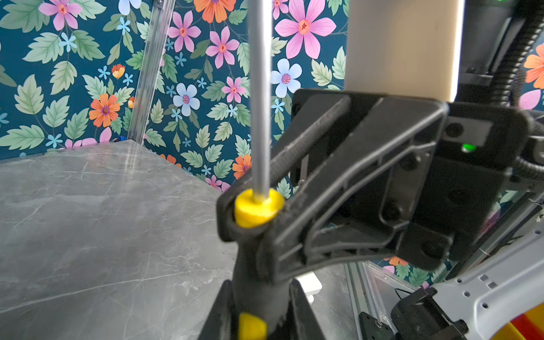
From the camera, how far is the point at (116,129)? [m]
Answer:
0.595 m.
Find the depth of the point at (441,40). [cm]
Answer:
8.9 cm.
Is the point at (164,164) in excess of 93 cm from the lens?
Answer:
No.
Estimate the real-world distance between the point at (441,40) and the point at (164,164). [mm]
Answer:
636 mm.
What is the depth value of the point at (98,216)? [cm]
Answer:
36.6 cm.
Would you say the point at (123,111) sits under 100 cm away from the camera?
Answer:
Yes.
